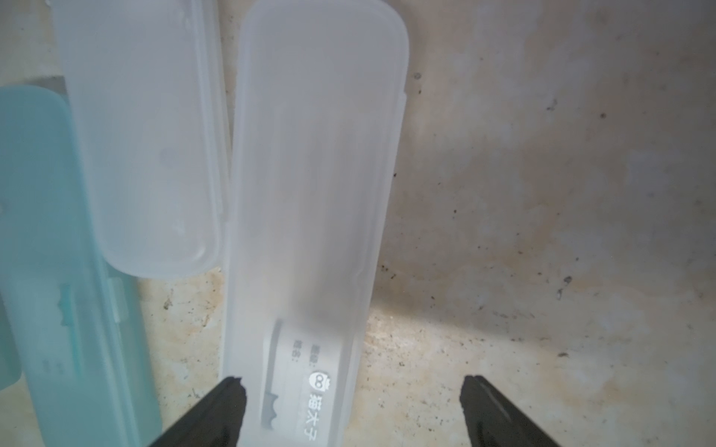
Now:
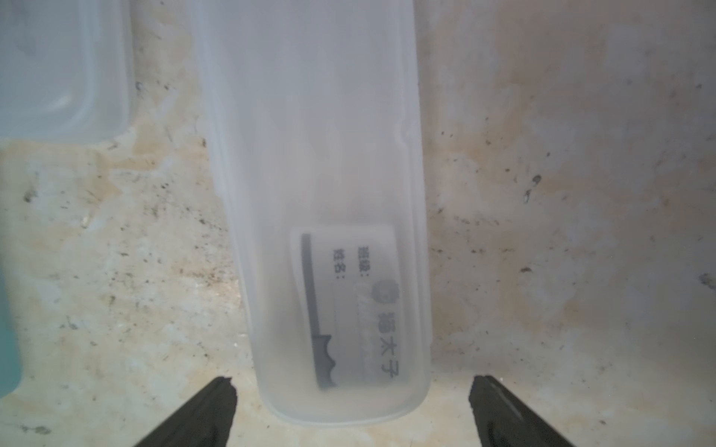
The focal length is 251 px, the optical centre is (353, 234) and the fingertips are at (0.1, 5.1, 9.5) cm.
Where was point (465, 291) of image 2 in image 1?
[508, 372]
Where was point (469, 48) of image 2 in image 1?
[498, 180]
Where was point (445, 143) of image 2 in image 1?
[481, 255]
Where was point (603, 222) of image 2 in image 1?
[637, 314]
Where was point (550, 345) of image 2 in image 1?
[592, 419]
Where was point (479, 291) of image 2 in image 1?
[520, 372]
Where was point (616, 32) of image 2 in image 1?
[635, 156]
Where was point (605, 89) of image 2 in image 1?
[629, 202]
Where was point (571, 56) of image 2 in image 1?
[593, 178]
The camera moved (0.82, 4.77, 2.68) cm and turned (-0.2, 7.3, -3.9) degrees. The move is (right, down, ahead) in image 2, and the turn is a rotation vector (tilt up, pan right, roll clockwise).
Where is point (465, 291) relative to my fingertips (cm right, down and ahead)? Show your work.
In image 1: (508, 372)
Lens distortion: small, but non-square pixels can throw off triangulation
Depth ≈ 11.3 cm
Right of the camera ≈ 5.0 cm
Down from the camera ≈ 2.4 cm
From the fingertips = (right, down, depth) - fingertips = (5.0, 2.4, 11.3) - (0.1, 5.1, 9.5) = (4.9, -2.7, 1.8) cm
Between the fingers? no
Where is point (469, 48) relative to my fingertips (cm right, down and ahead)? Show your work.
In image 1: (498, 180)
Lens distortion: small
With the camera's turn undone = (498, 180) rotated by (0.2, -7.3, 3.9) degrees = (461, 191)
Disparity in y = 191 - 48 = 143 px
Pixels from centre = 191 - 234 = -43 px
Depth = (focal length * move down - pixels from centre * move ahead) / disparity = (251 * 4.77 - (-43) * 2.68) / 143 = (1197.27 - (-115.24)) / 143 = 1312.51 / 143 = 9.2 cm
Right of the camera ≈ 4.3 cm
Down from the camera ≈ -6.4 cm
From the fingertips = (right, down, depth) - fingertips = (4.3, -6.4, 9.2) - (0.1, 5.1, 9.5) = (4.2, -11.5, -0.3) cm
Between the fingers? no
